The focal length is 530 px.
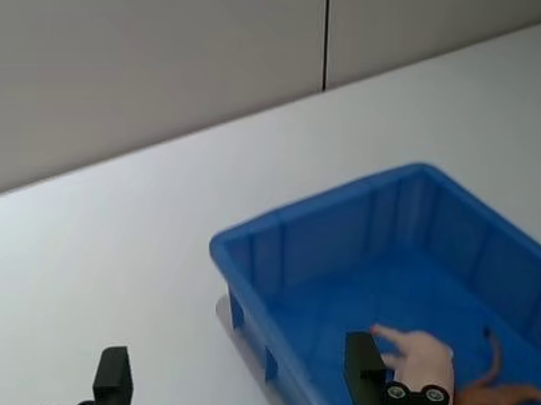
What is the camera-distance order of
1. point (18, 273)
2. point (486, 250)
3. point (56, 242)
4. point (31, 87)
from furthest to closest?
point (31, 87)
point (56, 242)
point (18, 273)
point (486, 250)

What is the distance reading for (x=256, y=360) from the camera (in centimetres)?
35.8

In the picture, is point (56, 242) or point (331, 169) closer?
point (56, 242)

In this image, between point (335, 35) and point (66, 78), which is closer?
point (66, 78)

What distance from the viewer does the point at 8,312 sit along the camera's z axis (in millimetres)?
381

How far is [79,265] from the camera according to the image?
0.419 metres

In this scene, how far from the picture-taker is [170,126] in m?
0.568

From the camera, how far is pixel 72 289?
0.400 m

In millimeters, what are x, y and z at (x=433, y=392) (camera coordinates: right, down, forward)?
(48, 57, 167)

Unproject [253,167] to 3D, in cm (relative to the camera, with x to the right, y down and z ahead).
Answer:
(-1.7, -3.5, 52.0)

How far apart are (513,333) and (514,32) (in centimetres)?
54.1

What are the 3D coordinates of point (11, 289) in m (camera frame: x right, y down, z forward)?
(-0.203, 0.069, 0.397)

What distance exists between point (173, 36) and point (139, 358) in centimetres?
31.5

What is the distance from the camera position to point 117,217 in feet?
1.522

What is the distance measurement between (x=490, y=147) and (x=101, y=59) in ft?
1.281

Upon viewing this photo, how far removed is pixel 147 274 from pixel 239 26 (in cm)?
28.2

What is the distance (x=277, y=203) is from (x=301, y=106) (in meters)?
0.176

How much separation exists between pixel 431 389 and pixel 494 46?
0.667 m

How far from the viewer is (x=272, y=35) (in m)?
0.571

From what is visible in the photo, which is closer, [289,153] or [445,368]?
[445,368]

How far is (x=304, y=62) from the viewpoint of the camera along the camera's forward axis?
615 millimetres

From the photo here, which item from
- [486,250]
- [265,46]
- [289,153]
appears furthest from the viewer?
[265,46]

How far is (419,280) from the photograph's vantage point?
405mm
